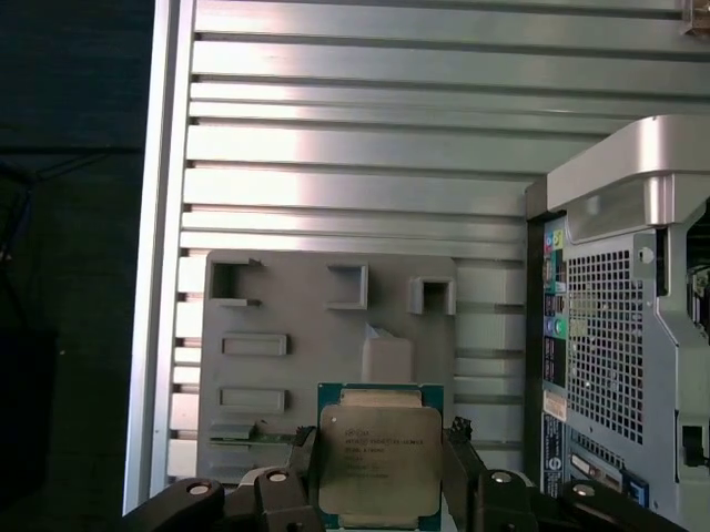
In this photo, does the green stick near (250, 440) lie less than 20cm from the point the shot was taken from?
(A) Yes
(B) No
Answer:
B
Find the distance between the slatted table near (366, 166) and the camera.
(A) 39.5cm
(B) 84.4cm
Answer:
A
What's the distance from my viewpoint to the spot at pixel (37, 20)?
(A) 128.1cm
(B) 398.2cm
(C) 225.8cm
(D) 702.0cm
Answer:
A
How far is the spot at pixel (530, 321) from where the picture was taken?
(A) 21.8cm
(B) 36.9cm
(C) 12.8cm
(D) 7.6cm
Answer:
B
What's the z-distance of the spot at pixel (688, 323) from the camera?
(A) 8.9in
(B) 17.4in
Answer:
A
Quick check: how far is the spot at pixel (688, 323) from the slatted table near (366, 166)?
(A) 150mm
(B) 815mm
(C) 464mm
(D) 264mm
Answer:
D
